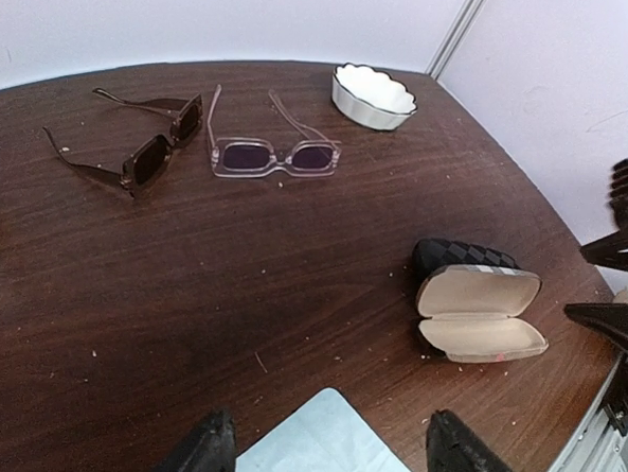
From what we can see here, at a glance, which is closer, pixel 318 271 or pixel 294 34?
pixel 318 271

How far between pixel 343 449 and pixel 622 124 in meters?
0.700

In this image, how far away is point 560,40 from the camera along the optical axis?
20.63 inches

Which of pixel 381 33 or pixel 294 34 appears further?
pixel 381 33

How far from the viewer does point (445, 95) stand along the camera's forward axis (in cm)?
71.5

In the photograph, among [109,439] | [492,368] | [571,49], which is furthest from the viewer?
[571,49]

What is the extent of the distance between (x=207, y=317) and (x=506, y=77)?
765 mm

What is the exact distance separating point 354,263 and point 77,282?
0.257 m

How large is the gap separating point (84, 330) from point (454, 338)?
0.320 m

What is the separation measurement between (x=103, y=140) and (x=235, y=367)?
0.958 feet

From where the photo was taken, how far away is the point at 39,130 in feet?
1.080

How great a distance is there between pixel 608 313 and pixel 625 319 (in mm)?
13

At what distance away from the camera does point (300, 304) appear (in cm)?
30.6

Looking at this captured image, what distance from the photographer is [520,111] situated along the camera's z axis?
65.3cm

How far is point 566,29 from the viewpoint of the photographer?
0.505 meters

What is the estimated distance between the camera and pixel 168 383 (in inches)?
9.10

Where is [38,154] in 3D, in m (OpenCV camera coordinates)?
(-0.308, -0.092, 0.310)

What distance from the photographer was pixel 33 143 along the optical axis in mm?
316

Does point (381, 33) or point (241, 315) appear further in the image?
point (381, 33)

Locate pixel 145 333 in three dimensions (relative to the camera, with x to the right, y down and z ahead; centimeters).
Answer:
(-13.1, 7.4, 24.8)

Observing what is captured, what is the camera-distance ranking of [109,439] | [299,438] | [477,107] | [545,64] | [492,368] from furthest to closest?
[477,107], [545,64], [492,368], [299,438], [109,439]

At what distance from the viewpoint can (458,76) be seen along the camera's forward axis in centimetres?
76.7

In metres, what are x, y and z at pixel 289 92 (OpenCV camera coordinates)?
(-0.038, -0.217, 0.513)
